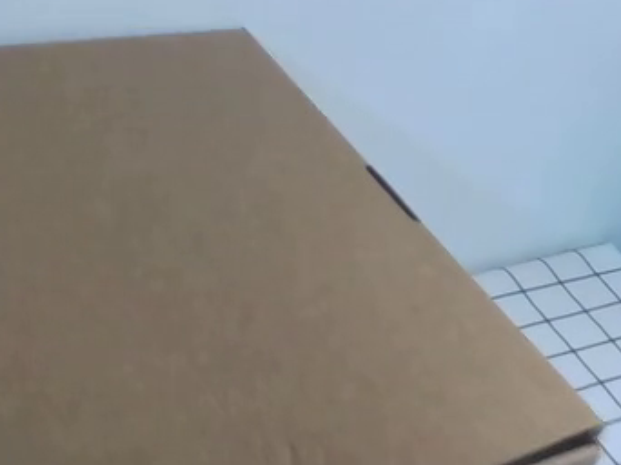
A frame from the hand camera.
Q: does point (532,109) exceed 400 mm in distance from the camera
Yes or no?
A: yes
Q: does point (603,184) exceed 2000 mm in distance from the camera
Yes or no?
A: no
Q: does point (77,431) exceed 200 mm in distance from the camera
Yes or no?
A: yes
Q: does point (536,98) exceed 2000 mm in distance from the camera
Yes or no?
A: no
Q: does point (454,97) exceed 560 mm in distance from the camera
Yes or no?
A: yes
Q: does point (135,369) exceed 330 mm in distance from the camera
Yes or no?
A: yes
